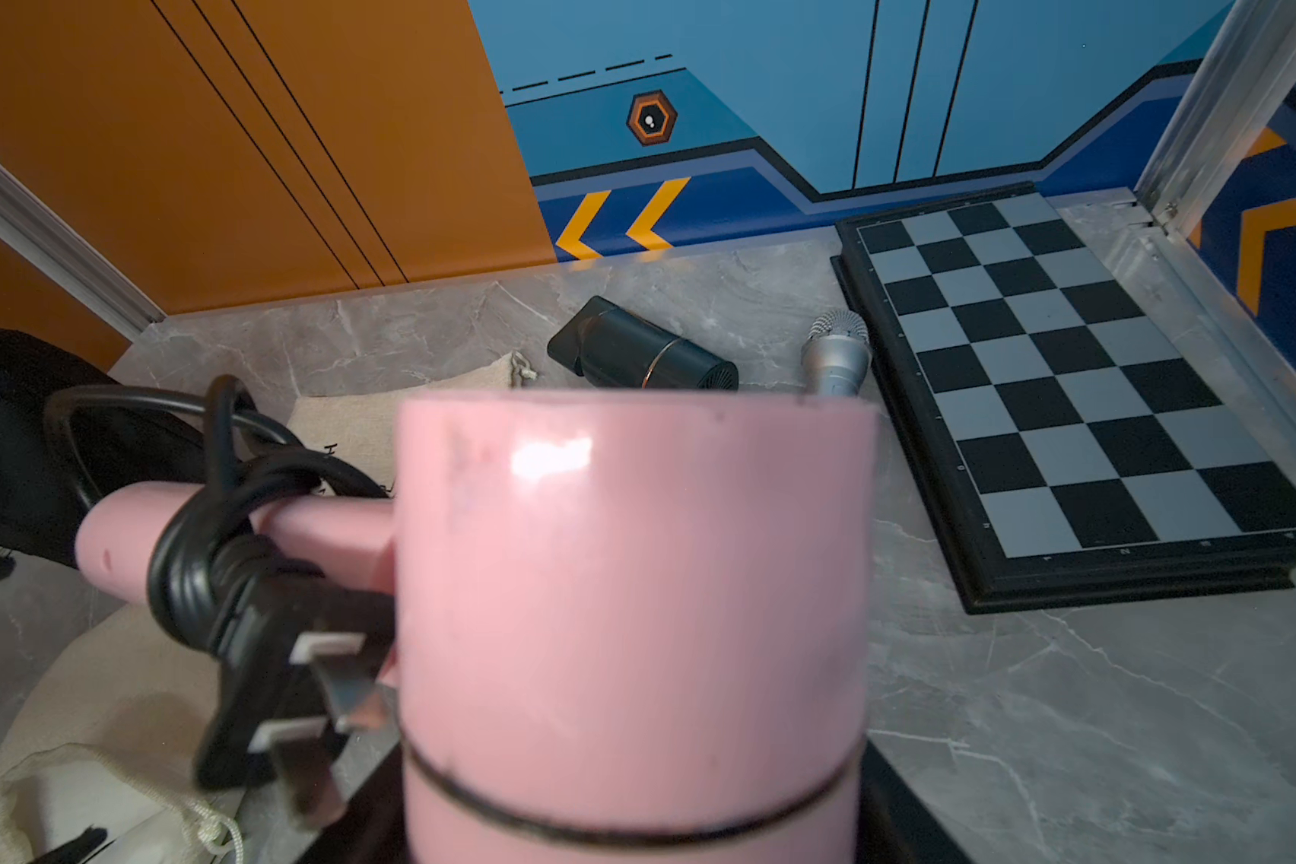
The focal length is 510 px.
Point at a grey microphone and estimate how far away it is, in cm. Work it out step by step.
Position in the image: (838, 347)
Opposite edges: (802, 353), (870, 353)
Span in pixels = 870 - 802 = 68 px
Physical span ≈ 4.6 cm
Depth = focal length * physical span / span in pixels = 510 * 4.6 / 68 = 34.5 cm
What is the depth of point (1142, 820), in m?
0.23
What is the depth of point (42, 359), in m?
0.36
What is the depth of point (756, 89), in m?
0.45
